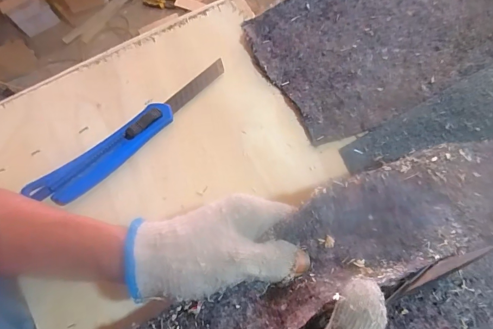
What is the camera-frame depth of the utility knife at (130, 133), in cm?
34.1
